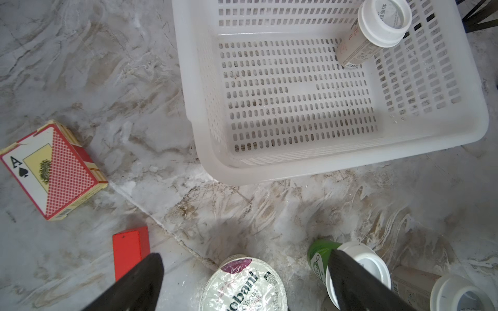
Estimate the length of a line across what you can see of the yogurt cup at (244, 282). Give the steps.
True size ≈ 7.9 cm
Edge pixels: (207, 282), (282, 282)
Apparent size = 282 − 207 = 75 px
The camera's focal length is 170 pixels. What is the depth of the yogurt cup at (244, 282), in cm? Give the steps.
Distance from the camera = focal length × true size / apparent size = 170 × 7.9 / 75 = 17.9 cm
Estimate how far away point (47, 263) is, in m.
0.205
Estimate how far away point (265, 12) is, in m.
0.256
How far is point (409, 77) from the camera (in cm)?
25.5
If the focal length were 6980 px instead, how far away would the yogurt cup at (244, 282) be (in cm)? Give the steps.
Distance from the camera = focal length × true size / apparent size = 6980 × 7.9 / 75 = 735.2 cm
